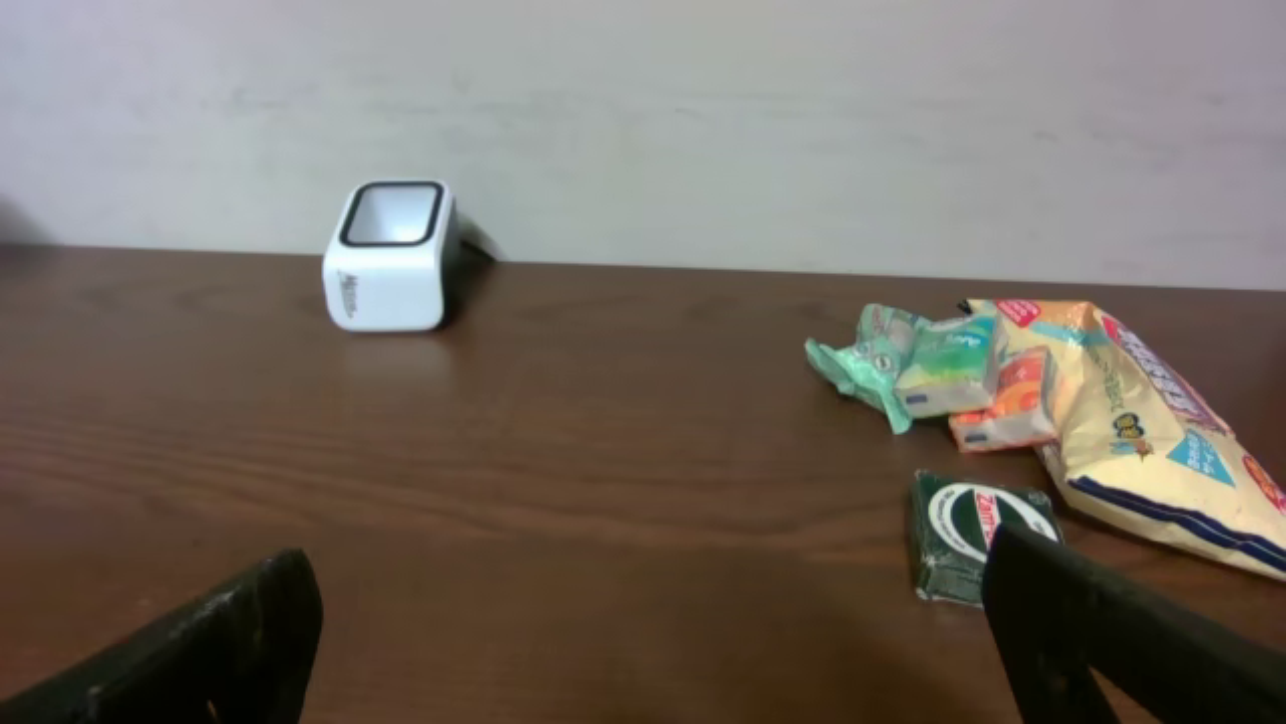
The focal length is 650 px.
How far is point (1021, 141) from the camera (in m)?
0.541
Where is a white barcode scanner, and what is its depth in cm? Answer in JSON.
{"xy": [394, 242], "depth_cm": 49.9}
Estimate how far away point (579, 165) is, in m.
0.579
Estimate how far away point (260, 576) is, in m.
0.080
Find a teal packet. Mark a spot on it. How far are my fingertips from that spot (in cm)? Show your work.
Where the fingertips would meet: at (636, 598), depth ≈ 9.5 cm
Teal packet: at (865, 369), depth ≈ 41.9 cm
Forward = object depth − fingertip depth = 41.9 − 9.5 = 32.4 cm
Right of the fingertips ≈ 14.6 cm
Down from the fingertips ≈ -2.8 cm
Total distance = √(forward² + right² + down²) = √(32.4² + 14.6² + (-2.8)²) = 35.6 cm
